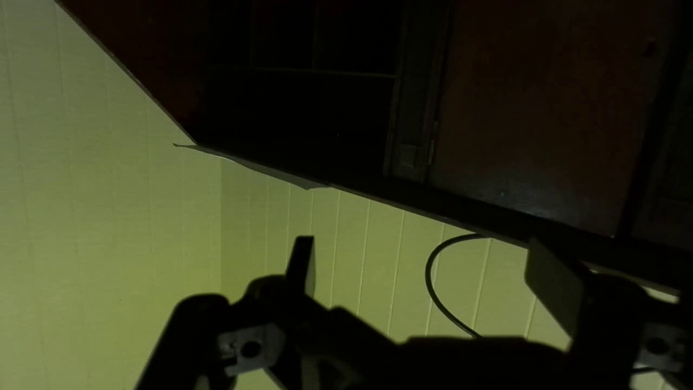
I want to know how far the reddish-brown door panel at x=547, y=108 is from the camera.
A) 104.8 cm B) 67.1 cm C) 43.0 cm D) 27.5 cm
Answer:
D
How far away from the viewer does pixel x=89, y=257 sit?
A) 50.0 cm B) 94.6 cm C) 26.4 cm D) 179.2 cm
Answer:
B
I'd like to know which is nearer the camera: pixel x=400, y=230 or pixel x=453, y=146.
A) pixel x=400, y=230 B) pixel x=453, y=146
Answer:
B
Give me the depth of pixel x=213, y=274.
A) 120.2 cm B) 232.5 cm C) 62.1 cm
Answer:
A
